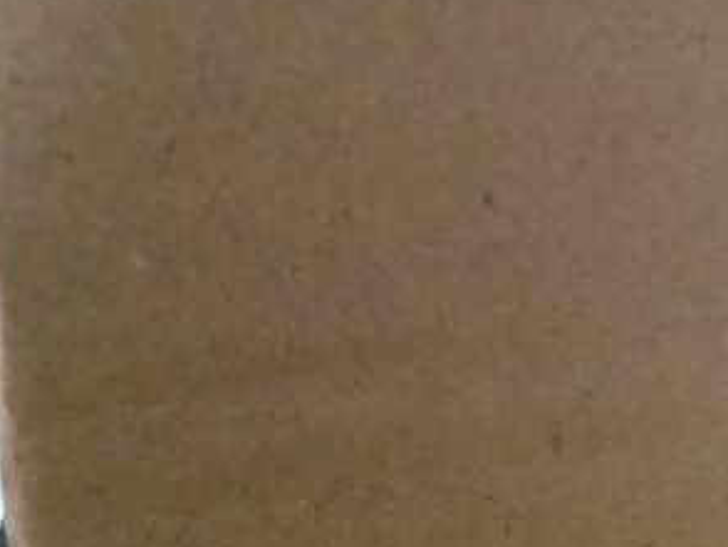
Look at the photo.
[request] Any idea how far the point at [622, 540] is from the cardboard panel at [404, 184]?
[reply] Roughly 2.7 centimeters.
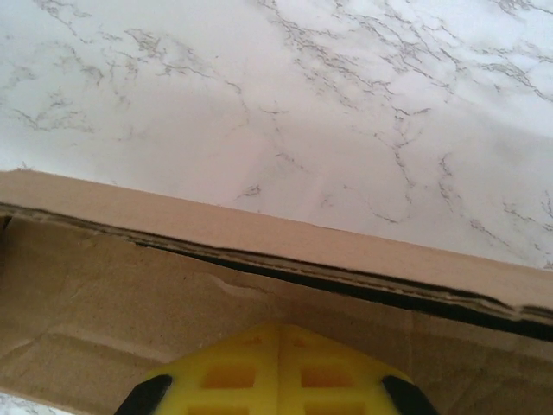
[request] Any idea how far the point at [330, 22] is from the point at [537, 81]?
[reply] Roughly 18.1 centimeters.
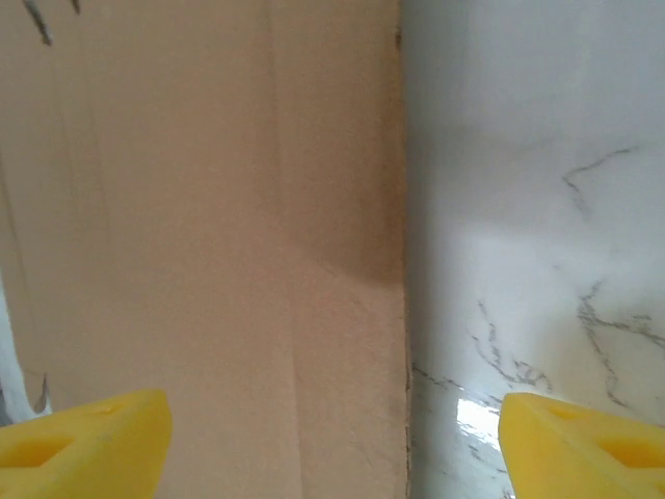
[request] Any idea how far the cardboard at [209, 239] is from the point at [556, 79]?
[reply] Roughly 13.5 centimeters.
